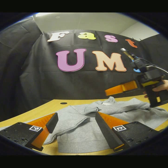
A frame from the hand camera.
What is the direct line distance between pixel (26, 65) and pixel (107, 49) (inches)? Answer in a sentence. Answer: The straight-line distance between pixel (26, 65) and pixel (107, 49) is 36.3 in.
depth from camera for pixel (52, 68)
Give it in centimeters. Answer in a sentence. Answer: The z-distance from the camera to pixel (52, 68) is 65.4 cm.
